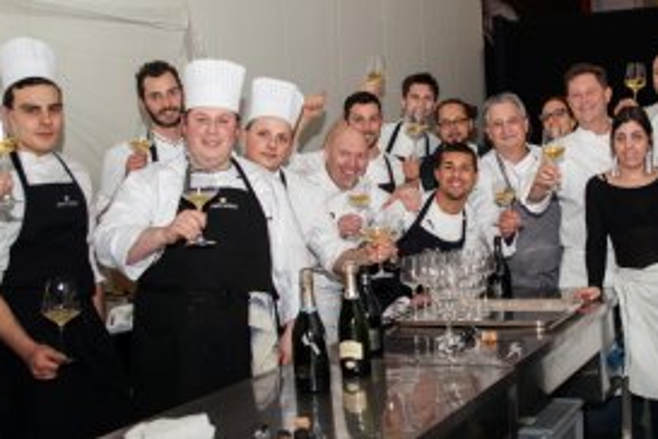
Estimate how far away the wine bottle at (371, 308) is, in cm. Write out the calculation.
Edge pixels: (366, 272), (379, 356)
Physical span ≈ 25.6 cm
Apparent span = √((379 − 366)² + (356 − 272)²) = 85 px
Focal length ≈ 950 px
Distance = focal length × physical span / apparent span = 950 × 25.6 / 85 = 286.1 cm
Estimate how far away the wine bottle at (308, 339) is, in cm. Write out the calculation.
Edge pixels: (303, 269), (317, 394)
Physical span ≈ 32.6 cm
Apparent span = √((317 − 303)² + (394 − 269)²) = 126 px
Distance = focal length × physical span / apparent span = 950 × 32.6 / 126 = 245.8 cm
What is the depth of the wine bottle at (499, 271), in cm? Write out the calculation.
Edge pixels: (499, 237), (499, 298)
Physical span ≈ 26.3 cm
Apparent span = 298 − 237 = 61 px
Distance = focal length × physical span / apparent span = 950 × 26.3 / 61 = 409.6 cm
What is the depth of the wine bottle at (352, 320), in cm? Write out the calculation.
Edge pixels: (353, 263), (353, 377)
Physical span ≈ 31.9 cm
Apparent span = 377 − 263 = 114 px
Distance = focal length × physical span / apparent span = 950 × 31.9 / 114 = 265.8 cm
